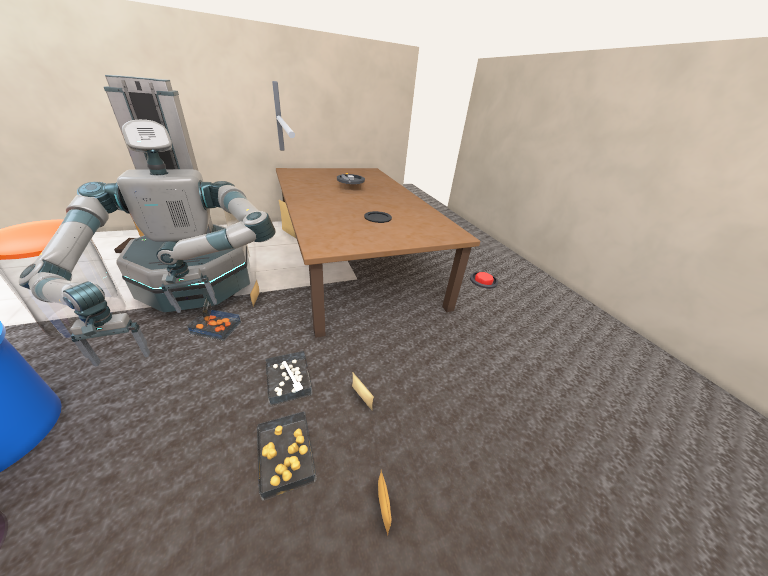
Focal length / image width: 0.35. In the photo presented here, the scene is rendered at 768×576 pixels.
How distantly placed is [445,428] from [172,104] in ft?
5.768

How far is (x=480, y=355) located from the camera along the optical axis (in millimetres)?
1400

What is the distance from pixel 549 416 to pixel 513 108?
2.182 meters

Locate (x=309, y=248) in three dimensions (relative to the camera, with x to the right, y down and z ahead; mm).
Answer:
(-308, -163, 1203)

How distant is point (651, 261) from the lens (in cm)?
153.9

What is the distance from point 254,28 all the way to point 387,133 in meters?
1.088

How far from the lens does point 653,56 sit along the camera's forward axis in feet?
4.648

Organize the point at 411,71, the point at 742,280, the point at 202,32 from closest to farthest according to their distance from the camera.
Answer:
the point at 742,280 < the point at 202,32 < the point at 411,71

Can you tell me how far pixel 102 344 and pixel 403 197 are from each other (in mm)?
1707

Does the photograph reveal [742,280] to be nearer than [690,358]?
Yes

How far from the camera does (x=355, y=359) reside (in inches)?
51.82

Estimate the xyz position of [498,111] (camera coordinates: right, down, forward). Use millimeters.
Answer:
(927, -1430, 2355)

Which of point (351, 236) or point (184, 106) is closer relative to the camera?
point (351, 236)

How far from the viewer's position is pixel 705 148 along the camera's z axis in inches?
51.01

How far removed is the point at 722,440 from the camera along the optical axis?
1.131 m

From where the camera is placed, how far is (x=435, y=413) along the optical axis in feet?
3.694

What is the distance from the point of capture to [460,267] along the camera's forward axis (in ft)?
4.909

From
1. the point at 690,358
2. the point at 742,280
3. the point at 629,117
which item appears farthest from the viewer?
the point at 629,117

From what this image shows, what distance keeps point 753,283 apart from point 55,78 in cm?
360.6

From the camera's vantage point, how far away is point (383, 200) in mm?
1802

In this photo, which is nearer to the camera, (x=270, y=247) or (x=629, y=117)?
(x=629, y=117)

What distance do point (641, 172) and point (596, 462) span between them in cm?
145.2

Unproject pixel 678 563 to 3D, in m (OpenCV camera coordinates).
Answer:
(0.818, 0.765, 0.807)
